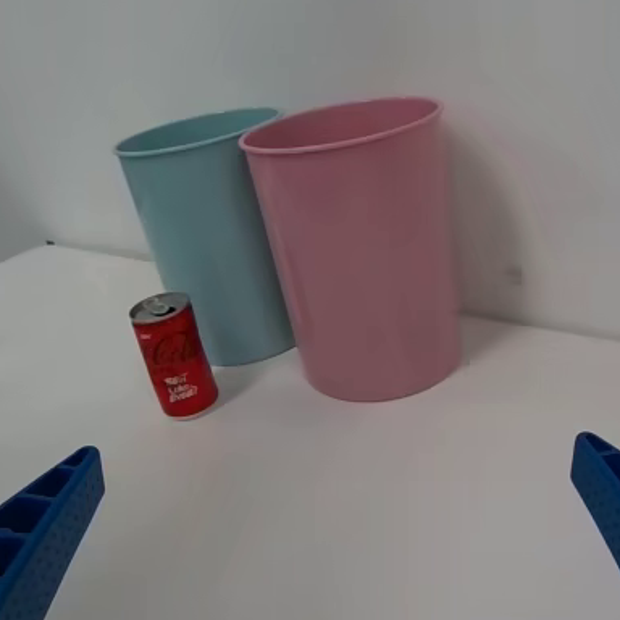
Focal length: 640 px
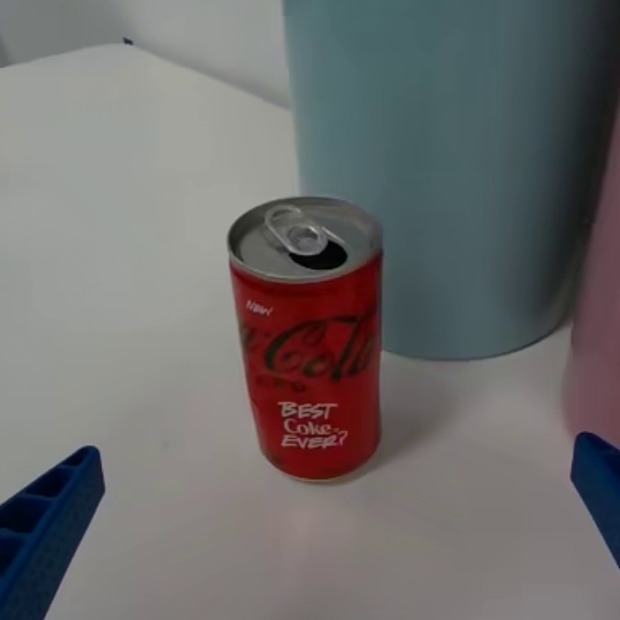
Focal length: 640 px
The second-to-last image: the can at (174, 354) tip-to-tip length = 0.109 meters
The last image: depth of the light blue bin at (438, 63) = 0.225 meters
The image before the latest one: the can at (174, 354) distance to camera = 0.532 meters
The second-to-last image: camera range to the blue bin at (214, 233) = 0.571 meters
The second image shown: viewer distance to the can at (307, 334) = 0.206 meters
